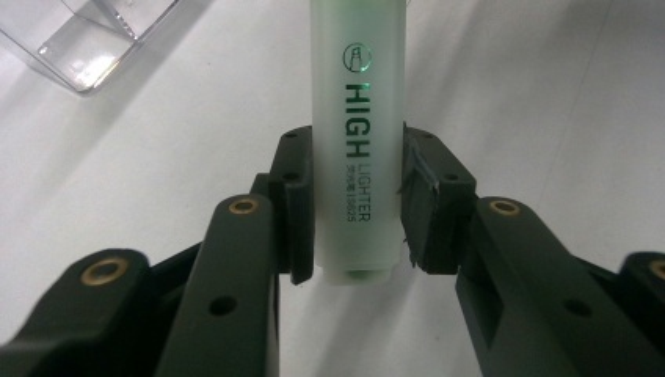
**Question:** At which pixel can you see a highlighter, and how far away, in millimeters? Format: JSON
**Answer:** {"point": [358, 142], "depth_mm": 89}

